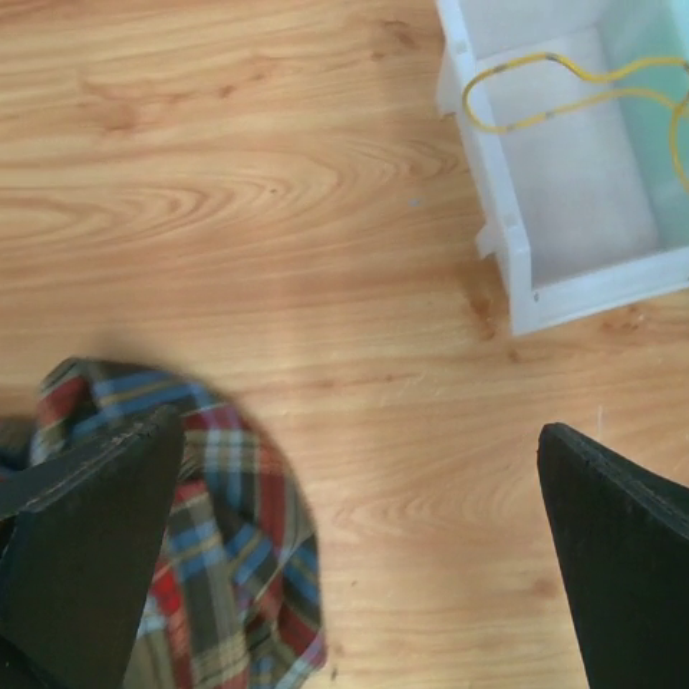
Q: In photo terms, if a rope tied to the plaid cloth @ (230, 625) is pulled leftwards, does the plaid cloth @ (230, 625) move away from the centre or toward the centre?
A: away from the centre
Q: Would the plaid cloth @ (230, 625) have to move rightward in the picture to reach its centre?
A: yes
